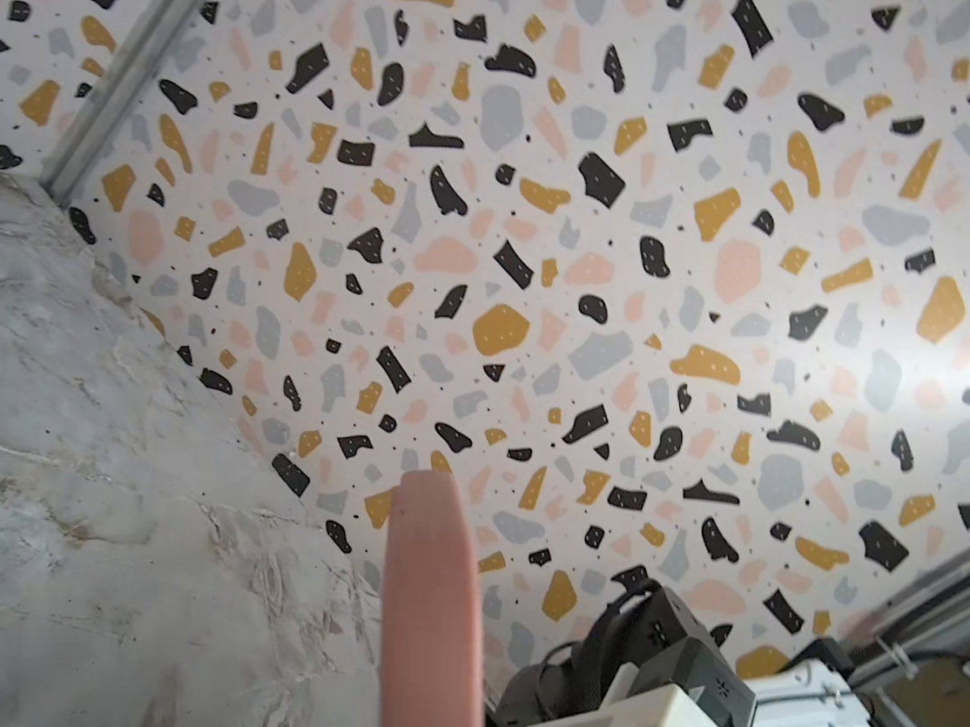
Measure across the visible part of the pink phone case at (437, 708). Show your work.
Real size ~ 1.1 cm
Edges: (381, 708), (482, 708)
Size in the image = 482 - 381 = 101 px
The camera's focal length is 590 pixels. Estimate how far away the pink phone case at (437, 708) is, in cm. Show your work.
Distance from the camera = focal length * real size / size in the image = 590 * 1.1 / 101 = 6.4 cm
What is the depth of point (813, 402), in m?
0.66
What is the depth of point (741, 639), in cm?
71.7
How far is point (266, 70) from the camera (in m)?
0.67
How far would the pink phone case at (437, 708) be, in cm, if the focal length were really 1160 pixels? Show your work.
Distance from the camera = focal length * real size / size in the image = 1160 * 1.1 / 101 = 12.6 cm
